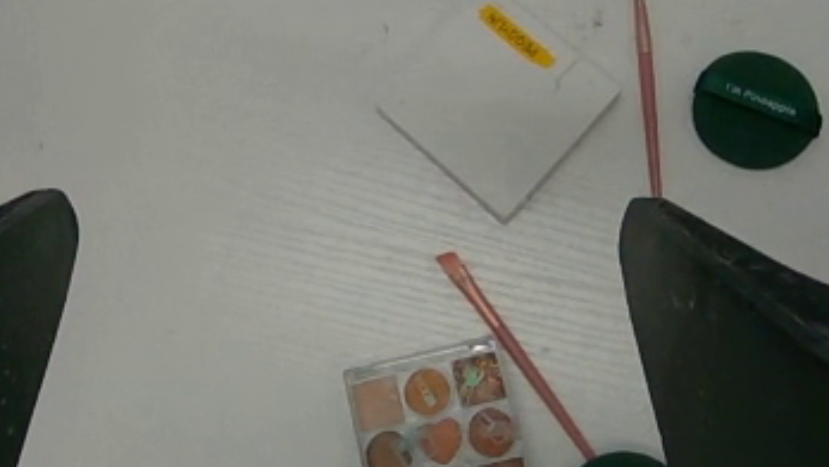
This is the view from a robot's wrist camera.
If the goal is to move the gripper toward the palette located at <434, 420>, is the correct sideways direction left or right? right
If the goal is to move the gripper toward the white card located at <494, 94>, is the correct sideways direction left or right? right
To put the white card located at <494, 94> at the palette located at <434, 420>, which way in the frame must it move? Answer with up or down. down
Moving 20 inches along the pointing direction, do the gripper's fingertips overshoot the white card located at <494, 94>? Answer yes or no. yes
